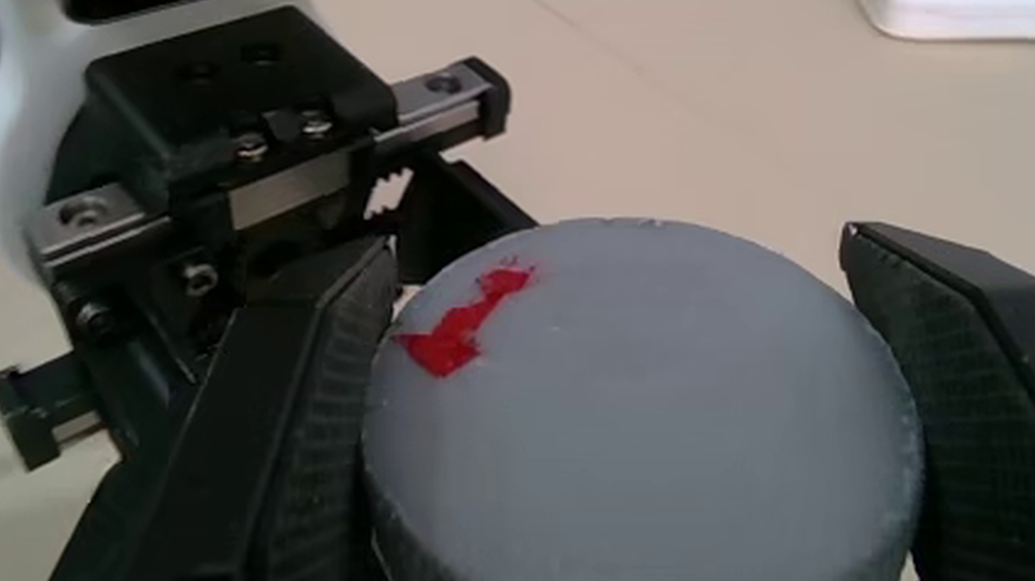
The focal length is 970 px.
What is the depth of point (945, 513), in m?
0.077
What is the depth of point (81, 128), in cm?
14.5
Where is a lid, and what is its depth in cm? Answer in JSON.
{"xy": [645, 447], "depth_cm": 7.8}
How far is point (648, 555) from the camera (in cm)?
7.0
